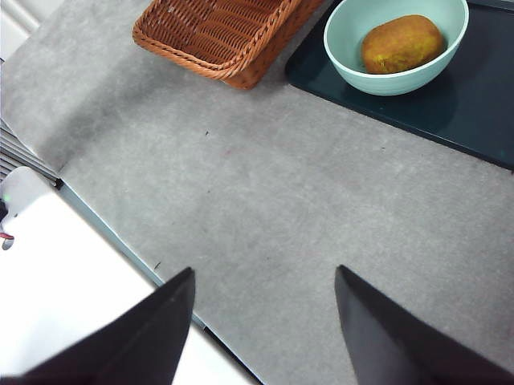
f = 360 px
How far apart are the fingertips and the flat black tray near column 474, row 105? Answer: 291 millimetres
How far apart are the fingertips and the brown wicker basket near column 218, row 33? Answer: 431 millimetres
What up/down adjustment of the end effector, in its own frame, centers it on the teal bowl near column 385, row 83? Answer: up by 47 millimetres
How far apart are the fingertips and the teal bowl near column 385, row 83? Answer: 241 millimetres
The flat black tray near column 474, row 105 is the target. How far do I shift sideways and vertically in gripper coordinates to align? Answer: right by 185 millimetres / up by 27 millimetres
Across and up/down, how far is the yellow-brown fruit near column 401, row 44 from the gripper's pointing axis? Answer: right by 120 millimetres / up by 77 millimetres
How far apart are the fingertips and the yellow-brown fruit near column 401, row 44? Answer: 277 millimetres
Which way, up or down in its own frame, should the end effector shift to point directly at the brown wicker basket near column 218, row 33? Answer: up
